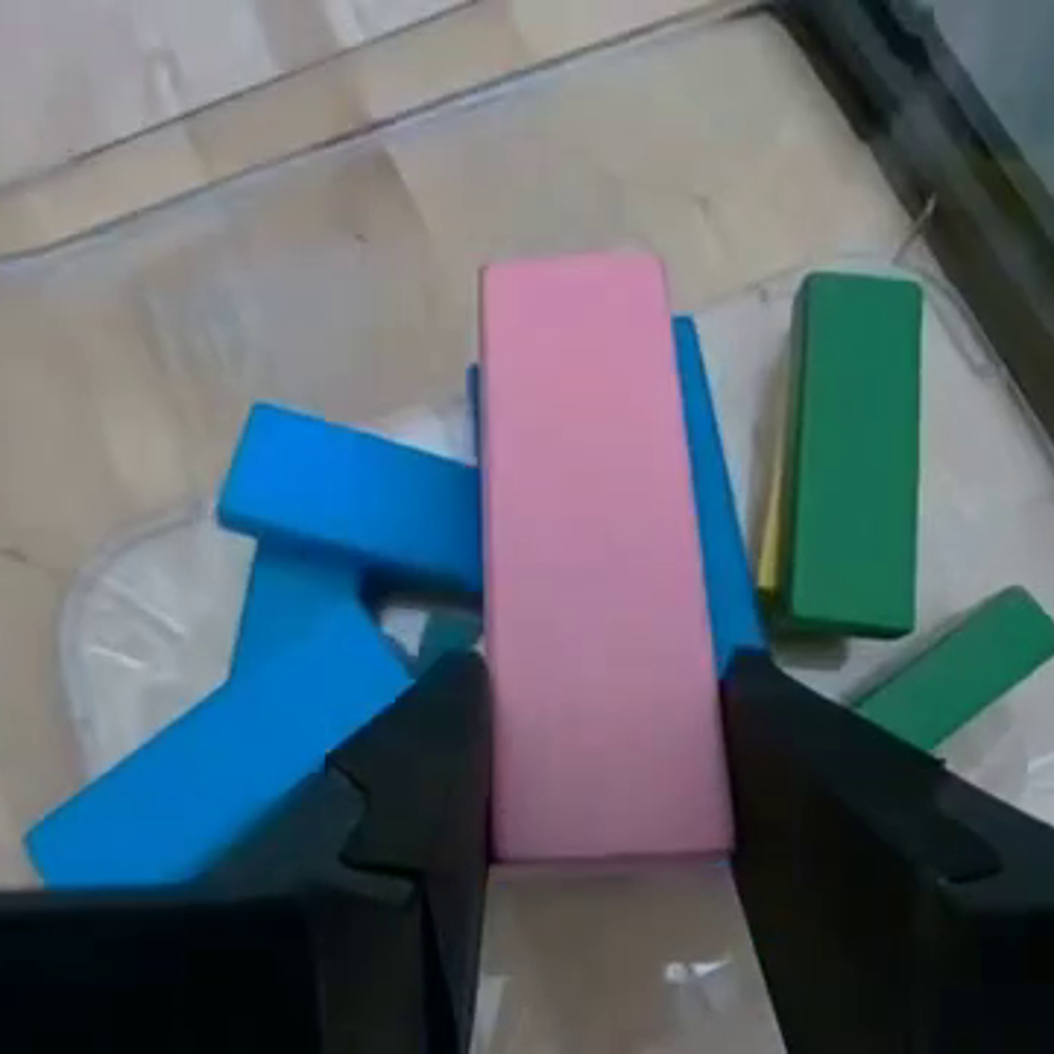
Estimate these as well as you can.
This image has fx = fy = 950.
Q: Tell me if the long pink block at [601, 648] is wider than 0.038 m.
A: No
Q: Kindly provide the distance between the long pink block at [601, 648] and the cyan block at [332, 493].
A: 0.101 m
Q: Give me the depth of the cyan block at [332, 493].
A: 0.190 m
